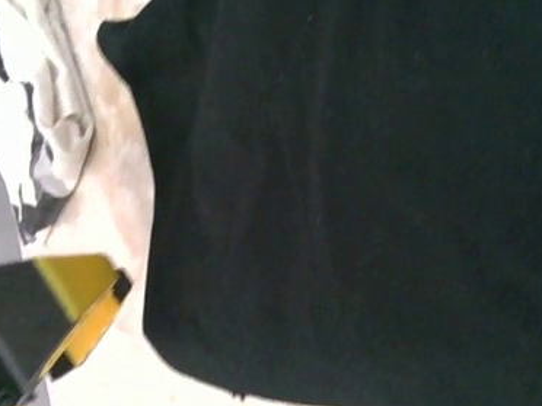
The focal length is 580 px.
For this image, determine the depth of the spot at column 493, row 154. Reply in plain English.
The spot at column 493, row 154 has a depth from the camera of 0.180 m.

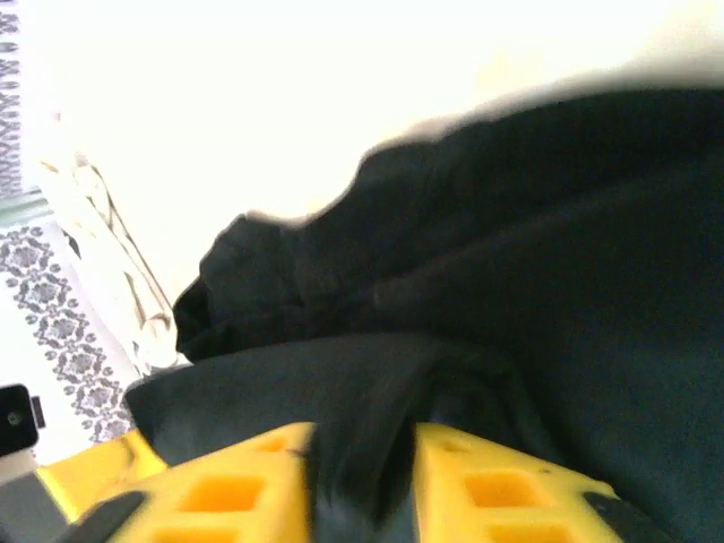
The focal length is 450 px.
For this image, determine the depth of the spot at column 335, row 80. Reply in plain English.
The spot at column 335, row 80 has a depth from the camera of 0.151 m.

